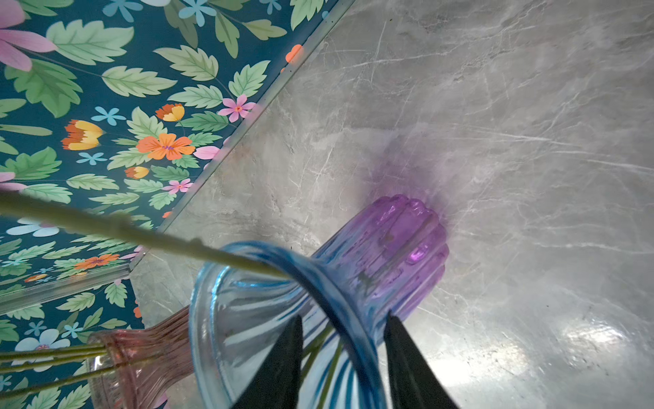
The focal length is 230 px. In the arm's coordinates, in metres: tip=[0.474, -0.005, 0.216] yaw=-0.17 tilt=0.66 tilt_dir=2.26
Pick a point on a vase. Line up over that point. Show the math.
Vase: at (148, 355)
Where the gripper would land: (426, 238)
Gap right in the picture ≈ -0.220 m
Gap up in the picture ≈ -0.098 m
Picture right, in the arm's axes = (cos(yaw), sin(yaw)) = (cos(-0.17), sin(-0.17)) = (0.986, -0.169)
Picture up, in the arm's axes = (-sin(yaw), cos(yaw)) = (0.169, 0.986)
Move = gap right × picture right + gap up × picture up = -0.220 × (0.986, -0.169) + (-0.098) × (0.169, 0.986) = (-0.233, -0.059) m
Goal = tip + move = (0.474, -0.005) + (-0.233, -0.059) = (0.241, -0.064) m
Distance to move = √((-0.233)² + (-0.059)²) = 0.240 m
Already lined up (within 0.02 m)? 0.240 ≥ 0.02, so no
